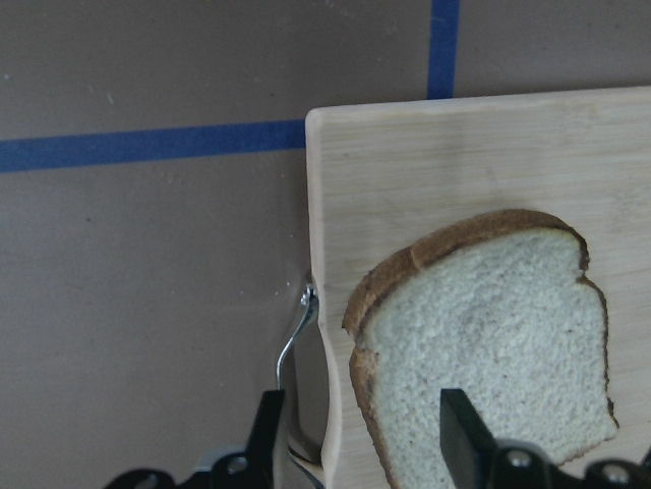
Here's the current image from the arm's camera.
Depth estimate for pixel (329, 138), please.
Around 0.151 m
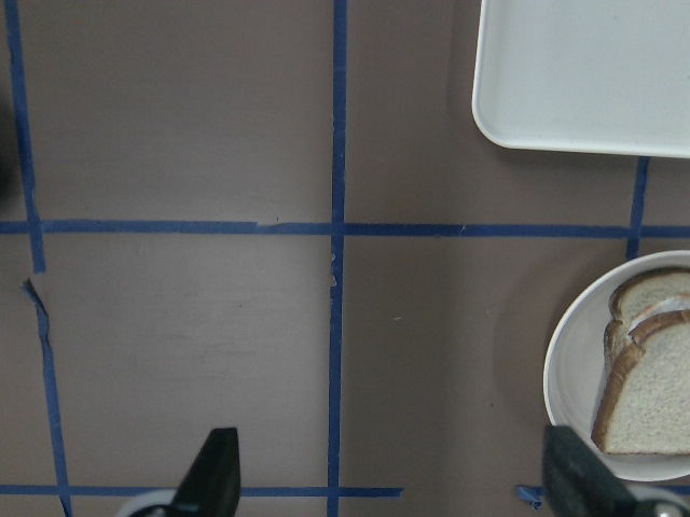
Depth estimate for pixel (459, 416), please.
Around 0.435 m
